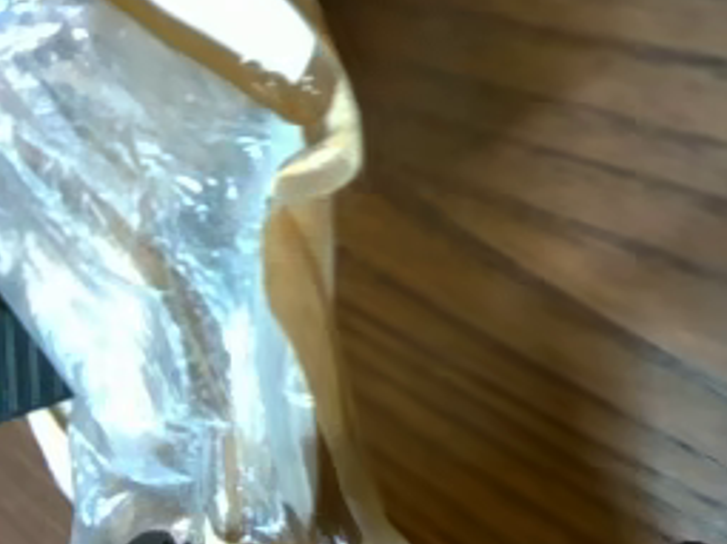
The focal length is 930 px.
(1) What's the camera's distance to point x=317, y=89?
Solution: Approximately 0.115 m.
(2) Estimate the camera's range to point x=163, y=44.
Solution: Approximately 0.118 m.
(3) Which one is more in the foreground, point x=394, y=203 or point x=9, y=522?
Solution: Point x=394, y=203.
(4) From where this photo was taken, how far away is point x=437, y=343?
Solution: Approximately 0.130 m.
